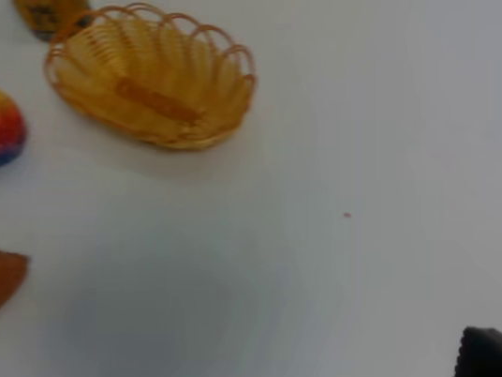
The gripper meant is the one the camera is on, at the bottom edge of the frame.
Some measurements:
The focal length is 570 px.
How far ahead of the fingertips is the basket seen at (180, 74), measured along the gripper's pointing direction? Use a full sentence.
Along the tool axis, the basket seen at (180, 74) sits beyond the tool tip by 387 millimetres.
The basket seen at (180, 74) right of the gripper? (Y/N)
N
